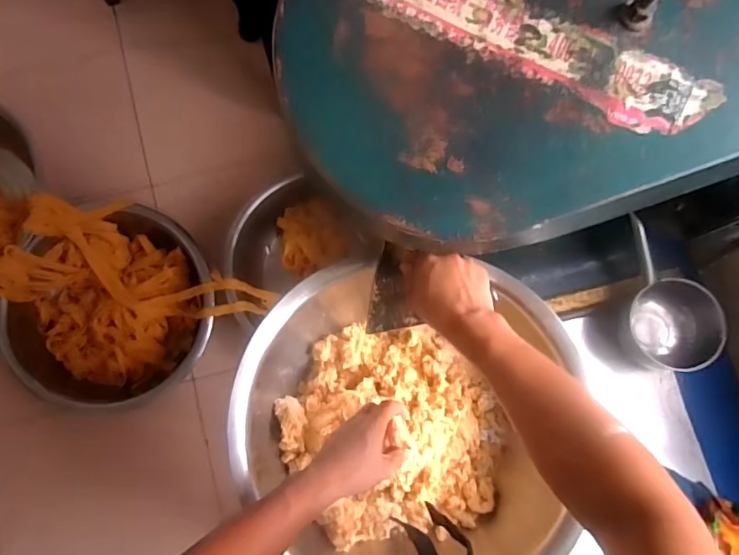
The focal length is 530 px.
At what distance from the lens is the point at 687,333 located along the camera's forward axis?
1.01 meters

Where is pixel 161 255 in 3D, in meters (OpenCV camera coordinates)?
(-0.580, -0.060, 1.439)

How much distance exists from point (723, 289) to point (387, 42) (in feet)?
3.28

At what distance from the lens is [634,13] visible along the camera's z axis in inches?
16.73

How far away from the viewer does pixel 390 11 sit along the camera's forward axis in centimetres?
41.7

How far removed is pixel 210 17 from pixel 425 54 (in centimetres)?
151.4

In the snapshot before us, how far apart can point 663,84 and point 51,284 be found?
4.674 ft

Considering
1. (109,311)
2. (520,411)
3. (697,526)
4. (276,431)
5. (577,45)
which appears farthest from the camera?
(109,311)

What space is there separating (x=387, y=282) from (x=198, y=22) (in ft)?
4.56

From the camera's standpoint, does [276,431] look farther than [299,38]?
Yes

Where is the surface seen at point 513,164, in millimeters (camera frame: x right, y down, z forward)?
(108, -85, 412)

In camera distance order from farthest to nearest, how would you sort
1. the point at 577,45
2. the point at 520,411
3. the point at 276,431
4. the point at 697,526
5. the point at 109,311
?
the point at 109,311, the point at 276,431, the point at 520,411, the point at 577,45, the point at 697,526

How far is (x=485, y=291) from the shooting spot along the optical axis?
0.59 meters

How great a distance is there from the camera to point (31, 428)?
1.47 meters

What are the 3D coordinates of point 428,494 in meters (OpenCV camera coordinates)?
(0.080, 0.299, 0.721)

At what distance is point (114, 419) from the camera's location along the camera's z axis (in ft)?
5.19

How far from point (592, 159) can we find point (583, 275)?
2.193ft

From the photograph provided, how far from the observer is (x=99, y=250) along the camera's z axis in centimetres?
137.7

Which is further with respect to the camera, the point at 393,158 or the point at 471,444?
the point at 471,444

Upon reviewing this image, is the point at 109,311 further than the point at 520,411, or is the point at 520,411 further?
the point at 109,311

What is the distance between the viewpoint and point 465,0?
42.7 centimetres

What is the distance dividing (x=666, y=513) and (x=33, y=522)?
5.798 feet

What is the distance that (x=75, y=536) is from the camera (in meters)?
1.61
